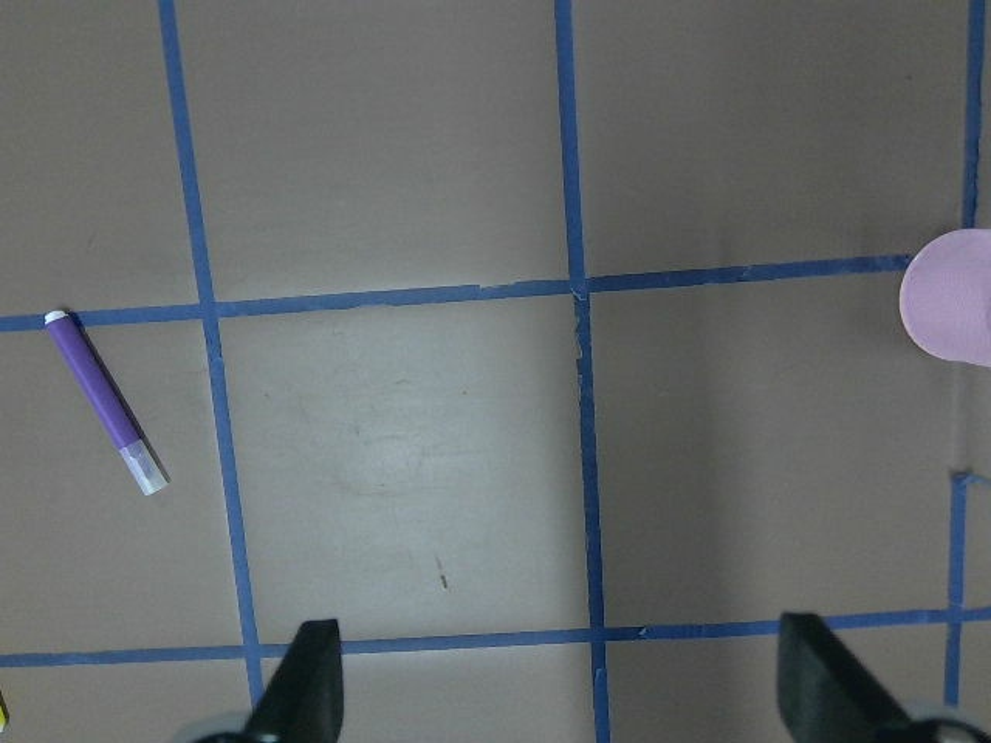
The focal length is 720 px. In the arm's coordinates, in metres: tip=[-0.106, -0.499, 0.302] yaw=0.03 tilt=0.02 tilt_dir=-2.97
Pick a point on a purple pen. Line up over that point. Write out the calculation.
Purple pen: pixel (64, 332)
Going straight down, the gripper lands at: (533, 406)
Offset right in the image: about -0.303 m
Offset up in the image: about 0.055 m
Image right, in the arm's axes = (cos(yaw), sin(yaw)) = (cos(0.03), sin(0.03)) = (1.000, 0.030)
Image up, in the arm's axes = (-sin(yaw), cos(yaw)) = (-0.030, 1.000)
Move = offset right * image right + offset up * image up = -0.303 * (1.000, 0.030) + 0.055 * (-0.030, 1.000) = (-0.305, 0.046) m
Target = tip + move = (-0.106, -0.499) + (-0.305, 0.046) = (-0.411, -0.453) m
Distance to move = sqrt((-0.305)^2 + 0.046^2) = 0.308 m
Lined up already (within 0.02 m)? 0.308 >= 0.02, so no
